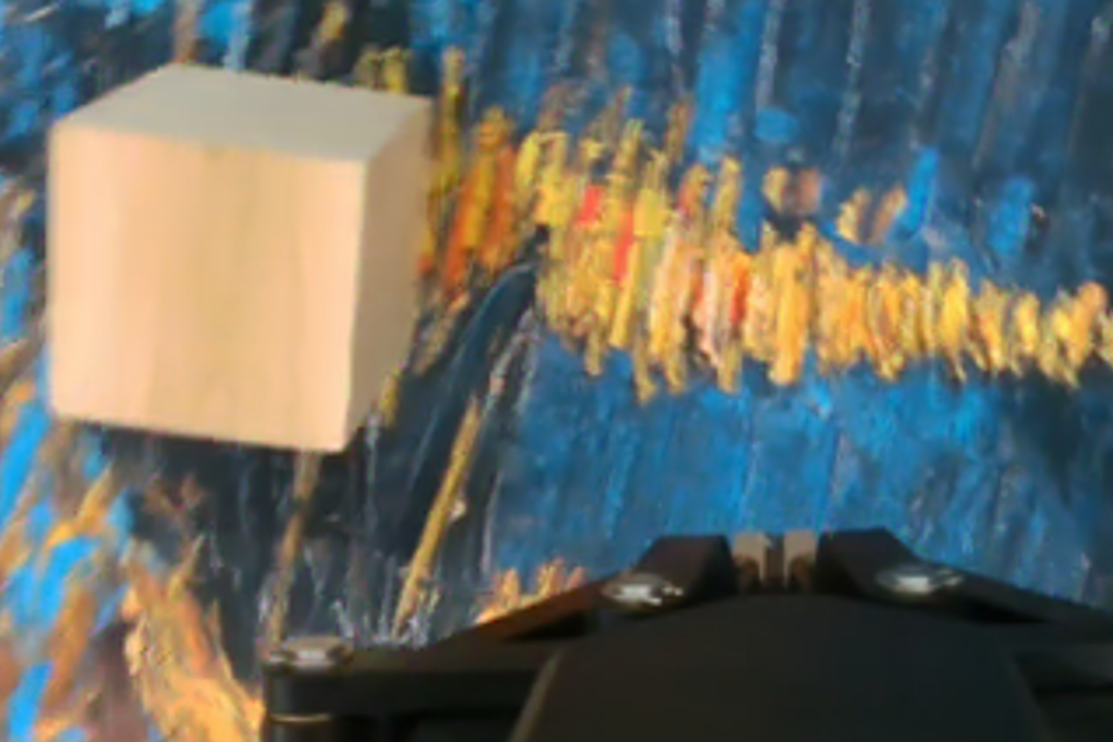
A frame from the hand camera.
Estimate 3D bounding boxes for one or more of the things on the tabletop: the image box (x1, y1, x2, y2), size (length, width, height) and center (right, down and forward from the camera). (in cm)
1. wooden cube: [49, 66, 434, 452]; [6.4, 6.2, 6.0]; [-6.1, -2.9, 34.8] cm

